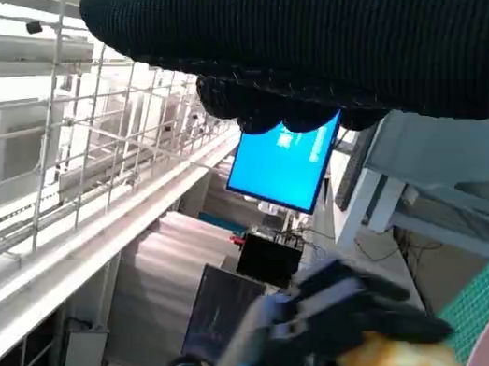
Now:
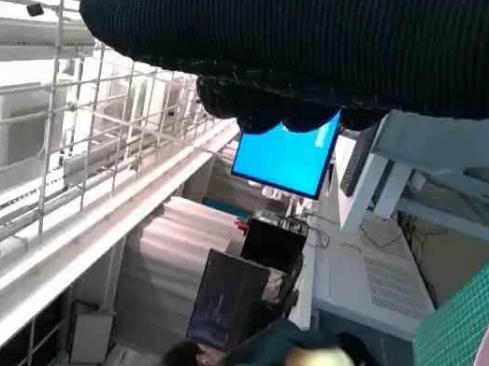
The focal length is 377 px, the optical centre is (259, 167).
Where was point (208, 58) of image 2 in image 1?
on the gripper
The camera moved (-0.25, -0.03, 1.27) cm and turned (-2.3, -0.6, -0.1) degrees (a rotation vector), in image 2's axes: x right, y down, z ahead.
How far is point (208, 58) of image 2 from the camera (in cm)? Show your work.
Same point in image 1: it moves with the camera, so can't triangulate
Depth: about 7.3 cm
